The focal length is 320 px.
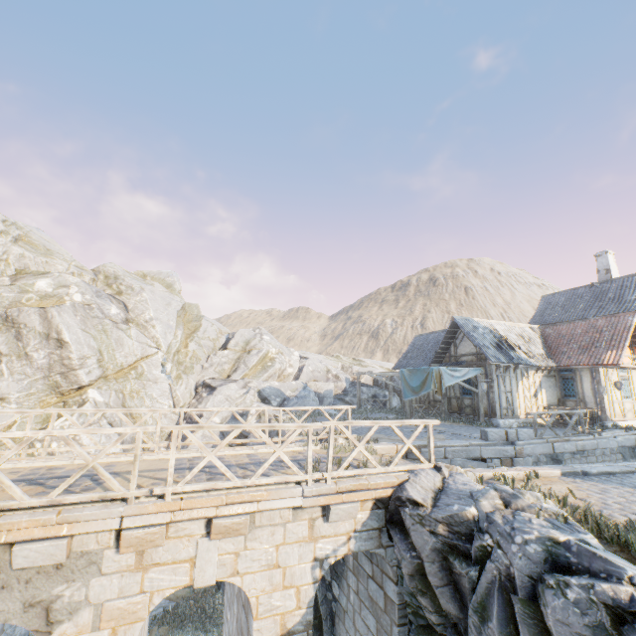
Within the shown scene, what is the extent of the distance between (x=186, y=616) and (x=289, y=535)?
991 centimetres

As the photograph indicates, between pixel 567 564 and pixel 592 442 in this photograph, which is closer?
pixel 567 564

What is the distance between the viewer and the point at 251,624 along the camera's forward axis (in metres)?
5.78

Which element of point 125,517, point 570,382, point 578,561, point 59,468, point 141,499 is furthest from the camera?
point 570,382

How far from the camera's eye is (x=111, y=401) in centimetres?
1938

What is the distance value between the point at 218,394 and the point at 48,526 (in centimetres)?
1869

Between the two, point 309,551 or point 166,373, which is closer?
point 309,551

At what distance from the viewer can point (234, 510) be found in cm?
560

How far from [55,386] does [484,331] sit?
25.5 meters

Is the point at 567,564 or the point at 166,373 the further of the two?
the point at 166,373

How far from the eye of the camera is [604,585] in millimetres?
3467

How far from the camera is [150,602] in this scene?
17.0 feet

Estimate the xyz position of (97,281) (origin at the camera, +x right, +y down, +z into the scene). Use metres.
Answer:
(-17.58, -2.90, 25.39)

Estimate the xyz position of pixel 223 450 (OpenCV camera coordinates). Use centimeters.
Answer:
(-279, 390, 934)

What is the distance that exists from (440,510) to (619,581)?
8.38ft

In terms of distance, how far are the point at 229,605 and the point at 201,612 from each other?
574cm

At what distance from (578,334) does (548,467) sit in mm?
15844

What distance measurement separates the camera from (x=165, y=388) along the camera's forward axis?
2239cm

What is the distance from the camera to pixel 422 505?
605 cm

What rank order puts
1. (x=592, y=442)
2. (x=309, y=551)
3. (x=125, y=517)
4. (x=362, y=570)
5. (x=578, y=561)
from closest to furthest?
(x=578, y=561)
(x=125, y=517)
(x=309, y=551)
(x=362, y=570)
(x=592, y=442)

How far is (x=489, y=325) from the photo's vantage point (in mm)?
20781

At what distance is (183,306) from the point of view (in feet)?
96.2

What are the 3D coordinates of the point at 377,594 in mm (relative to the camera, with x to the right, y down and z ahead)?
(1362, 6374, 7324)
